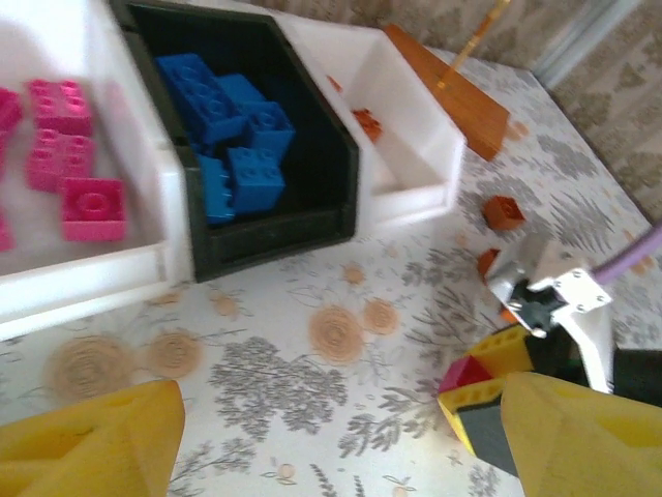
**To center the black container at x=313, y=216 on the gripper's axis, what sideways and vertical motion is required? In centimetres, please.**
left: 1.6 cm and down: 2.6 cm

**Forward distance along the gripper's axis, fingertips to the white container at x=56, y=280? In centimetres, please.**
8.8 cm

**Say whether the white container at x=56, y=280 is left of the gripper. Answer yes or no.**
yes

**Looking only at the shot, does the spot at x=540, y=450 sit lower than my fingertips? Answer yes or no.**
yes

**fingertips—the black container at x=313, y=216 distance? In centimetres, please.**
18.3 cm

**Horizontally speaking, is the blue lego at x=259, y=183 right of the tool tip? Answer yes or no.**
no

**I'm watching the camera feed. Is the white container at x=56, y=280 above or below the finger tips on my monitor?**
above

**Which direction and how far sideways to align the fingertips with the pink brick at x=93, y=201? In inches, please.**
left: 5.6 in

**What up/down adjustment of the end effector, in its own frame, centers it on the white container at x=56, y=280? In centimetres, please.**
down: 2.1 cm

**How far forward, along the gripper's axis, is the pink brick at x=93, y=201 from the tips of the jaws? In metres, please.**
0.149 m

